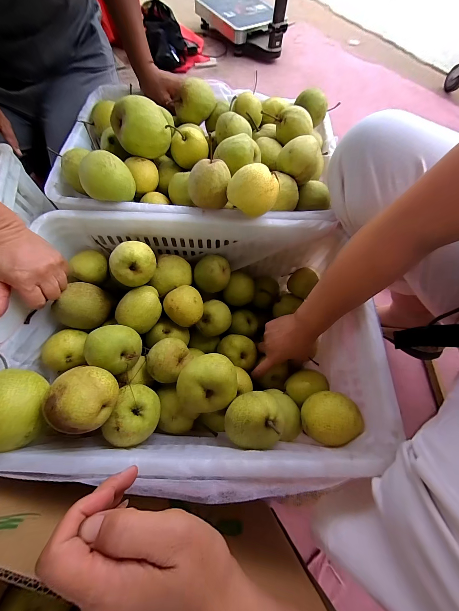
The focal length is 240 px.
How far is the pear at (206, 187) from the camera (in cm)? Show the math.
Edges: (208, 158), (208, 209)
Actual span ~ 8.3 cm
Apparent span = 209 - 158 = 51 px
Depth = focal length * actual span / apparent span = 240 * 8.3 / 51 = 39.1 cm
